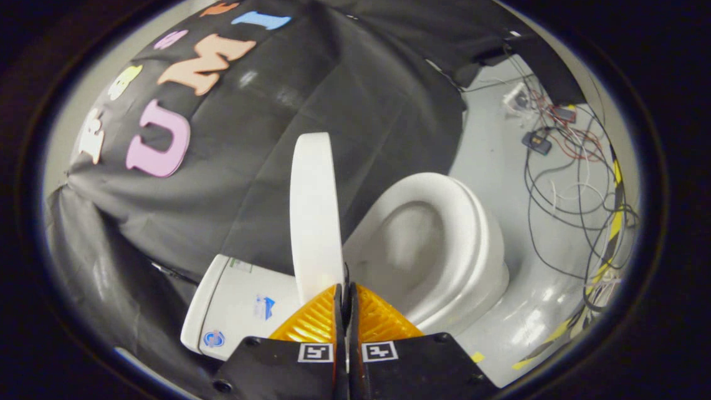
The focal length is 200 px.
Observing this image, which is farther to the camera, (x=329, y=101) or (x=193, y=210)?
(x=329, y=101)

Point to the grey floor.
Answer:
(536, 287)

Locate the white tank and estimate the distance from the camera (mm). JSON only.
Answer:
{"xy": [235, 306], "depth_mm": 292}

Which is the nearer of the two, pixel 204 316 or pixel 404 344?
pixel 404 344

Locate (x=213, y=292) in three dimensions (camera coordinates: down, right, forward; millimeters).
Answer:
(204, -276, 286)

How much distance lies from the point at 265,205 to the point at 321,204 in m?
0.574

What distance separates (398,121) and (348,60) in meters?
0.373

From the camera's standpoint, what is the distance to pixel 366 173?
0.754m

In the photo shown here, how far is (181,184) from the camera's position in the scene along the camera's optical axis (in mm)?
512

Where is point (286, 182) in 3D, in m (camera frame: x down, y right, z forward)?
(-0.068, -0.230, 0.659)

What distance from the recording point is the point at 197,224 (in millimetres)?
555

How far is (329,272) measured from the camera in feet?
0.440

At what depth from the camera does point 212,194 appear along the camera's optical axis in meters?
0.567

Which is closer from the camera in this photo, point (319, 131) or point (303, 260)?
point (303, 260)

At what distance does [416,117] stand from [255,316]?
0.954m

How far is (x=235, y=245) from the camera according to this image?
61.7 cm

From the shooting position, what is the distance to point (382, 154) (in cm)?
76.7

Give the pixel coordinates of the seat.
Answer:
(472, 237)

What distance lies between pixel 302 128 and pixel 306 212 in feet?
1.975

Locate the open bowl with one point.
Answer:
(407,237)

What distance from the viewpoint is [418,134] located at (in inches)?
31.99

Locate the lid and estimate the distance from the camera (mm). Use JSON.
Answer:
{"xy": [314, 213], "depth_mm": 140}
